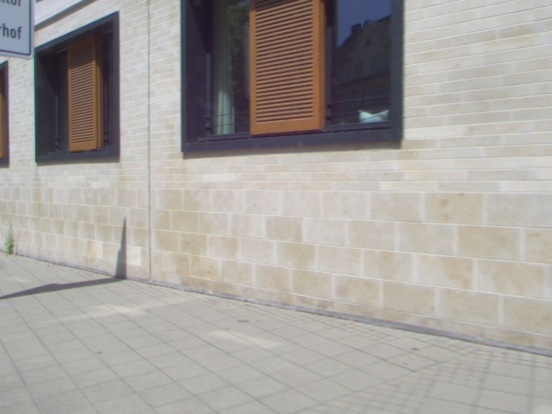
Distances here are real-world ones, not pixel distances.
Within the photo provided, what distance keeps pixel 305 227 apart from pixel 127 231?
322cm

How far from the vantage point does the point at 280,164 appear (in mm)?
5726

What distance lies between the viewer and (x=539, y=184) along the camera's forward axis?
13.8ft

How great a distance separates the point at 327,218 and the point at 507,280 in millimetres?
1765

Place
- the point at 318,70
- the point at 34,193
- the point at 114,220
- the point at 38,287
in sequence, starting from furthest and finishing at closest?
the point at 34,193 → the point at 114,220 → the point at 38,287 → the point at 318,70

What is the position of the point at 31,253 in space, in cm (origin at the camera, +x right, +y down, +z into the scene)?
(-478, 88, 1001)

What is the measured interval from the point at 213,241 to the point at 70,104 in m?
4.44

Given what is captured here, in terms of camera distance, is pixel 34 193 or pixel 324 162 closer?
pixel 324 162

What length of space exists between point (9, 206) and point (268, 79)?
7.48 meters

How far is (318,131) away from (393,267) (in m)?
1.58

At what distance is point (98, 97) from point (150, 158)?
6.79ft

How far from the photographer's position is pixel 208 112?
6.79 meters

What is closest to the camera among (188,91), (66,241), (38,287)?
(188,91)

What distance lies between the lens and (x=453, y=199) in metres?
4.59

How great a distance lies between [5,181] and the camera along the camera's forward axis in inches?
432

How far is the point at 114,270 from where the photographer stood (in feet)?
25.8

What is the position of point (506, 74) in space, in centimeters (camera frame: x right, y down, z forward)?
(188, -104, 429)

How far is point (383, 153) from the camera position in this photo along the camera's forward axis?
4.97 meters

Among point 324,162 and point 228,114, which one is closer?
point 324,162

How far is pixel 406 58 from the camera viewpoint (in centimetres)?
477

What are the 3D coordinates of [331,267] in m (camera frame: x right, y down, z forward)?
(0.56, 0.60, 5.37)

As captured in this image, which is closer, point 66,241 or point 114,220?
point 114,220

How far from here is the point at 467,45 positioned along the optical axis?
4.46 meters
